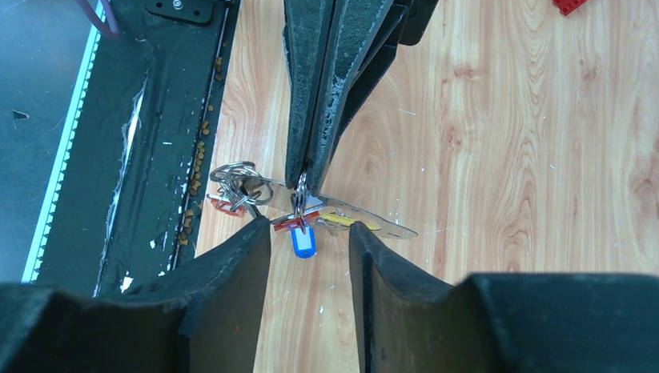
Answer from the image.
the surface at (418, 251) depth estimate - 15 inches.
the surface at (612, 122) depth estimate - 18 inches.
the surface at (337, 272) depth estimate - 15 inches.
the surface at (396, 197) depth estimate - 15 inches.
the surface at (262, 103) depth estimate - 15 inches.
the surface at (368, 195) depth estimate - 15 inches.
